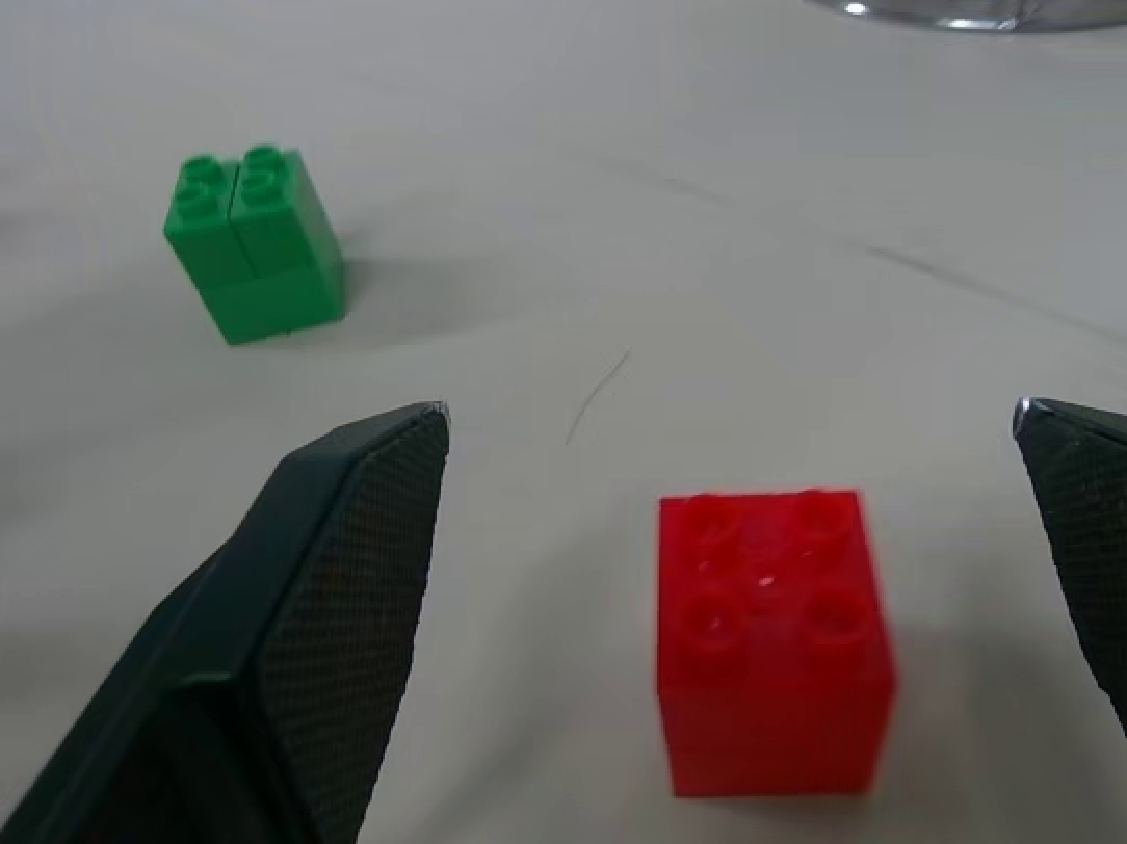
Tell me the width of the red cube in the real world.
2.9 cm
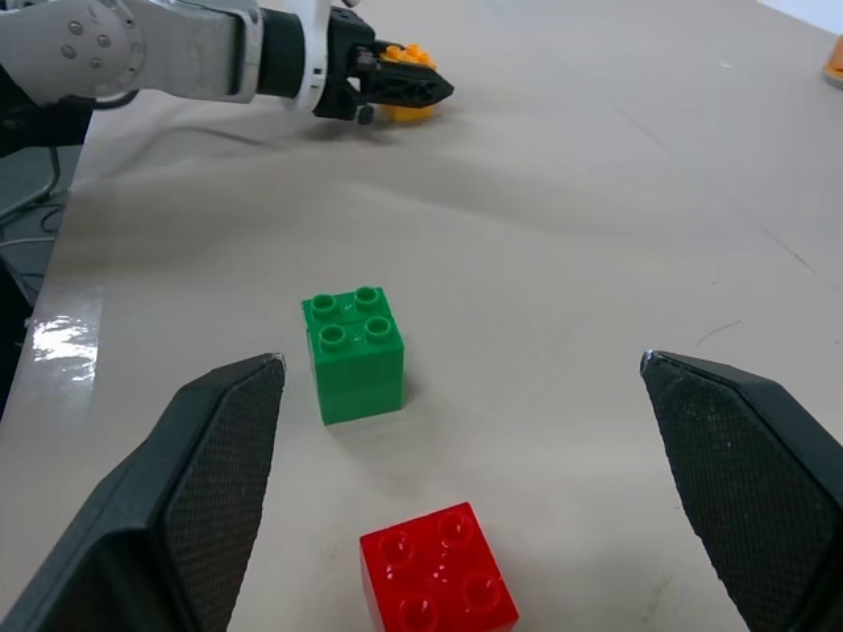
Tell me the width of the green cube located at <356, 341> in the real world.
3.0 cm
